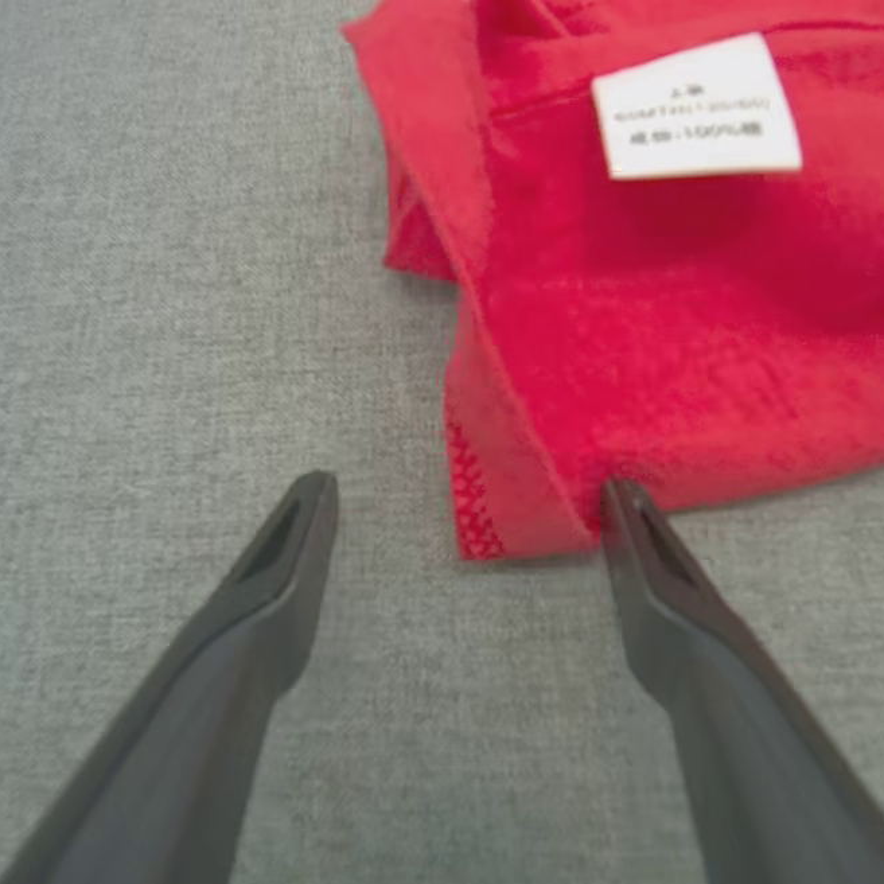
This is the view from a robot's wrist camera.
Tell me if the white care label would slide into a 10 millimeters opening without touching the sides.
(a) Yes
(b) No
b
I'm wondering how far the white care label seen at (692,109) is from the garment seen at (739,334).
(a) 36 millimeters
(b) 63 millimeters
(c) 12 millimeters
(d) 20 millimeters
a
